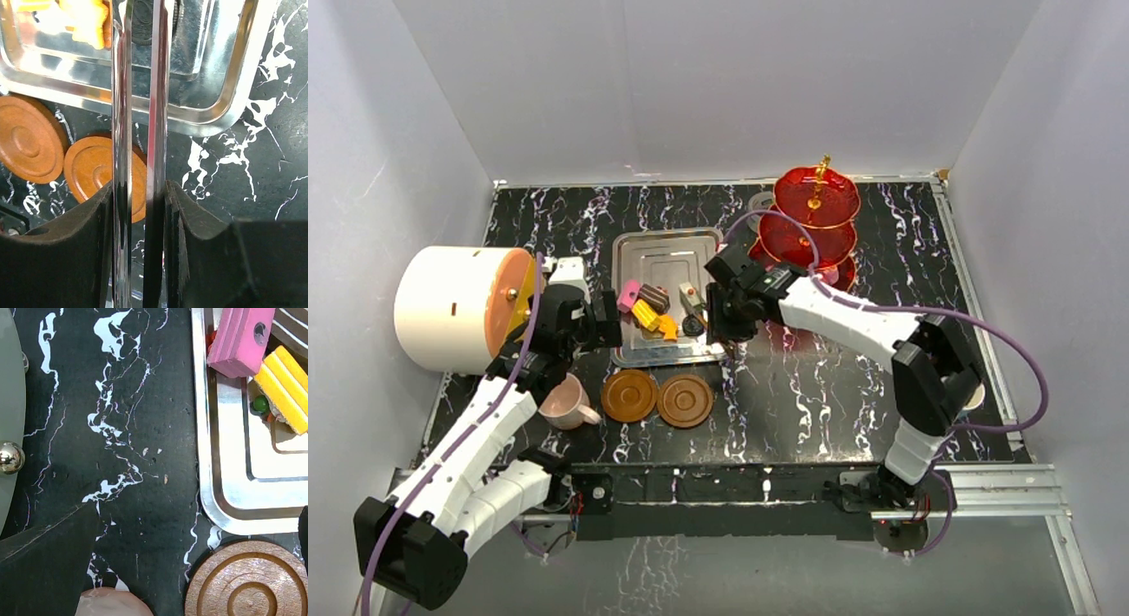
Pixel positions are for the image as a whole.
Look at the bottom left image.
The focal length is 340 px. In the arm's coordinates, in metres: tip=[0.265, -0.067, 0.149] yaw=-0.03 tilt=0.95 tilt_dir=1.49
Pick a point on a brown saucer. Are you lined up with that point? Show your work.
Brown saucer: pixel (250, 606)
Where the gripper would land if lowered straight down: (186, 504)
Error right in the image ≈ 0.052 m
Error up in the image ≈ -0.081 m
Image right, in the arm's axes = (cos(yaw), sin(yaw)) = (cos(-0.03), sin(-0.03)) = (1.000, -0.030)
Image up, in the arm's axes = (-sin(yaw), cos(yaw)) = (0.030, 1.000)
Move = error right × image right + error up × image up = 0.052 × (1.000, -0.030) + (-0.081) × (0.030, 1.000) = (0.050, -0.083) m
Target = tip + move = (0.265, -0.067) + (0.050, -0.083) = (0.315, -0.150) m
Distance to move = √(0.050² + (-0.083)²) = 0.097 m
Lined up (within 0.02 m)? 0.097 ≥ 0.02, so no
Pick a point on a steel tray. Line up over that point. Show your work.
Steel tray: pixel (224, 507)
Where the gripper would land if lowered straight down: (186, 504)
Error right in the image ≈ 0.031 m
Error up in the image ≈ -0.002 m
Image right, in the arm's axes = (cos(yaw), sin(yaw)) = (cos(-0.03), sin(-0.03)) = (1.000, -0.030)
Image up, in the arm's axes = (-sin(yaw), cos(yaw)) = (0.030, 1.000)
Move = error right × image right + error up × image up = 0.031 × (1.000, -0.030) + (-0.002) × (0.030, 1.000) = (0.031, -0.003) m
Target = tip + move = (0.265, -0.067) + (0.031, -0.003) = (0.296, -0.070) m
Distance to move = √(0.031² + (-0.003)²) = 0.031 m
Already lined up (within 0.02 m)? 0.031 ≥ 0.02, so no
